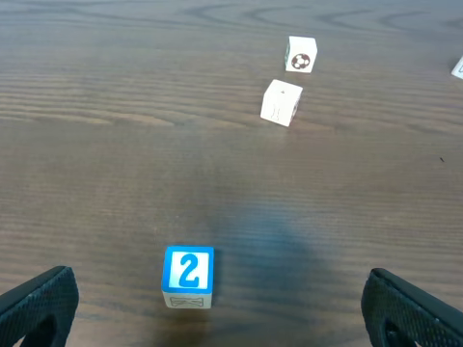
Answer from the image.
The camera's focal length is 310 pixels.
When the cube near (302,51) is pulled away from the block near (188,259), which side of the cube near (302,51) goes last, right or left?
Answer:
left
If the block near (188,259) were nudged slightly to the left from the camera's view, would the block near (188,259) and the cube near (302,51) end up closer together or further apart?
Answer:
further apart
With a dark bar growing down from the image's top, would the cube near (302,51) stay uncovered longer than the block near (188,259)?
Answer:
no
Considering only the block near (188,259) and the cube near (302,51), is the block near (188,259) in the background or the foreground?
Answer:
the foreground
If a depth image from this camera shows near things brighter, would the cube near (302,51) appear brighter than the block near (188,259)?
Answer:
no
